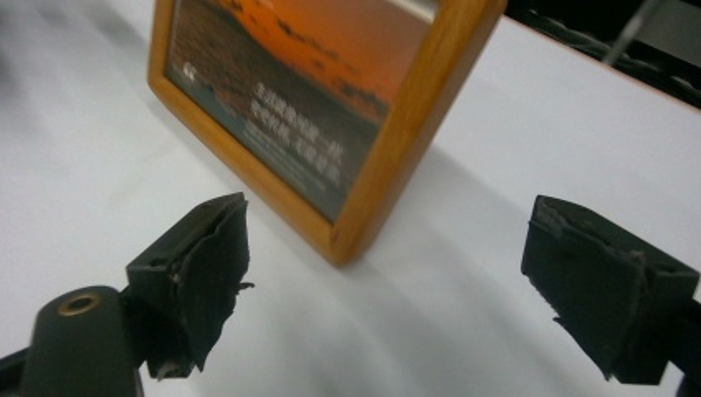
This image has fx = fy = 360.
Query: Checking: how far is the spot at pixel <523, 358> from my camera right now?
Result: 149mm
Query: Between the spot at pixel <462, 230> and the spot at pixel <182, 283>, which is further from where the shot was taken?
Result: the spot at pixel <462, 230>
Query: Tell me how far into the scene the spot at pixel <109, 129> sits, measured from the camera.
Result: 206mm
Query: Which object lies further away from the lens, the spot at pixel <478, 202> or the spot at pixel <83, 234>?
Result: the spot at pixel <478, 202>
Query: Looking at this photo, what's the depth of the spot at pixel <508, 63>?
Result: 308mm
Query: How far is the spot at pixel <109, 129> to the spot at pixel <83, 234>?
Result: 72mm
